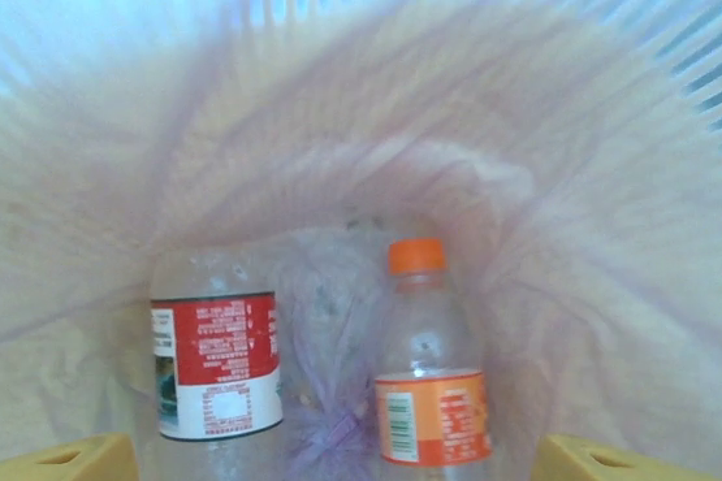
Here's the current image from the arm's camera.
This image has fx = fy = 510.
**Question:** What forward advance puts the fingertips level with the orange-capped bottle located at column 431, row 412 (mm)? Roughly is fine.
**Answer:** roughly 122mm

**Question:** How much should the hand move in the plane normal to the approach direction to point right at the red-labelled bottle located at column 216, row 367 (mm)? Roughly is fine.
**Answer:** left 53mm; down 70mm

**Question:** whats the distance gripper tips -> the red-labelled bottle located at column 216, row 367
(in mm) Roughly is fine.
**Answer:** roughly 147mm

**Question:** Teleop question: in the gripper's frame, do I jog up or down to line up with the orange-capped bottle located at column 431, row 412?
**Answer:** down

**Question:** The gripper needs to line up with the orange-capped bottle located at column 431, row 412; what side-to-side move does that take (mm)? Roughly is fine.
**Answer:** right 47mm

